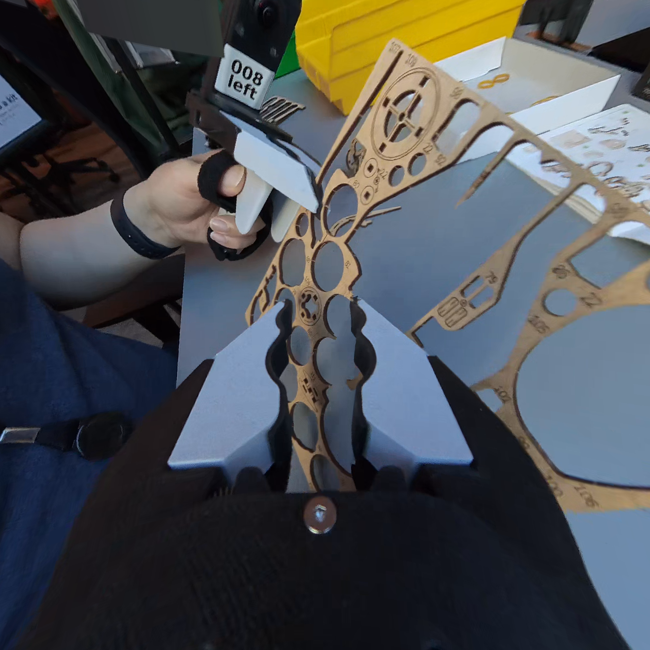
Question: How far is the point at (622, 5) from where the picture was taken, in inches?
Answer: About 16.6 inches.

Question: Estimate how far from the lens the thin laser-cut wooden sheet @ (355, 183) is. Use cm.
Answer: About 12.5 centimetres.

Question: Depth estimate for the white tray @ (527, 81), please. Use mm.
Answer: About 364 millimetres.

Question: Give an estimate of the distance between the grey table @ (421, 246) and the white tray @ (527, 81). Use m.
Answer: About 0.327 metres.

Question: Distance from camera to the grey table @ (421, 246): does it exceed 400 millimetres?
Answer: No.

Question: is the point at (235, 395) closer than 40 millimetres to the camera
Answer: No.

